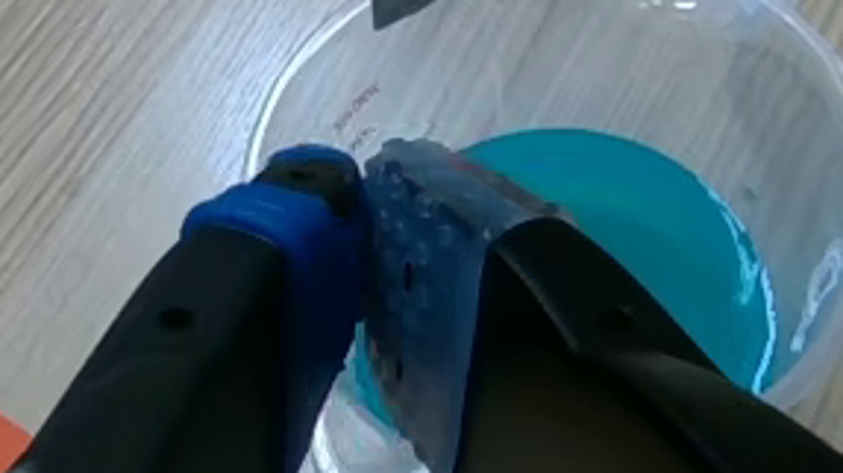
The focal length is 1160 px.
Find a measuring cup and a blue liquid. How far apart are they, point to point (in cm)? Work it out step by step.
Measuring cup: pixel (635, 66), depth ≈ 21.9 cm
Blue liquid: pixel (650, 210), depth ≈ 22.9 cm
Gap across the image ≈ 2.9 cm
Depth gap = 22.9 − 21.9 = 1.0 cm
Straight-line distance = √(gap across the image² + depth gap²) = √(2.9² + 1.0²) = 3.1 cm
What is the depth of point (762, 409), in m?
0.079
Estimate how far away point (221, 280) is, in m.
0.096
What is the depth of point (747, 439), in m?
0.074
